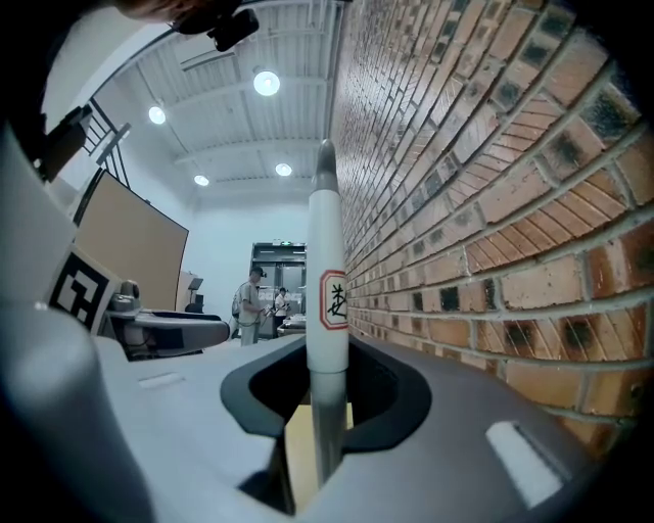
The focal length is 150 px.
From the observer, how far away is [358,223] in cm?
87.7

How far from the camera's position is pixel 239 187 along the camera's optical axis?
544.3 cm

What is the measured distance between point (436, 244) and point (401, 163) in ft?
0.910

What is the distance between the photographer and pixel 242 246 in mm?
4943

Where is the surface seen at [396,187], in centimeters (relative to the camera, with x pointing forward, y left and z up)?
(42.8, -20.8, 22.4)

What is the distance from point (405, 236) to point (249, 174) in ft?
21.940

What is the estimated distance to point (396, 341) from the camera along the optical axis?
0.417 meters

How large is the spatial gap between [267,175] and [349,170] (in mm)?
5725

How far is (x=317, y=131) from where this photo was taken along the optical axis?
3689 mm

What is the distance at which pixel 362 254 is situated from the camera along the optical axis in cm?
80.0

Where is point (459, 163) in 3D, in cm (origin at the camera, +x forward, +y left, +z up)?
(19.8, -23.0, 17.0)

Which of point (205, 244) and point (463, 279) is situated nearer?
point (463, 279)

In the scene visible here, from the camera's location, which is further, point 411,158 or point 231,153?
point 231,153

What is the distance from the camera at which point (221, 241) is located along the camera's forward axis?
485.3cm

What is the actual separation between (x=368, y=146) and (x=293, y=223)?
508.5 cm

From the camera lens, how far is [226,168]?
4.656 metres

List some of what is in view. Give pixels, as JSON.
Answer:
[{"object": "red-framed label", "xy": [334, 298]}]

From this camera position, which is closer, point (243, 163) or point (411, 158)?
point (411, 158)
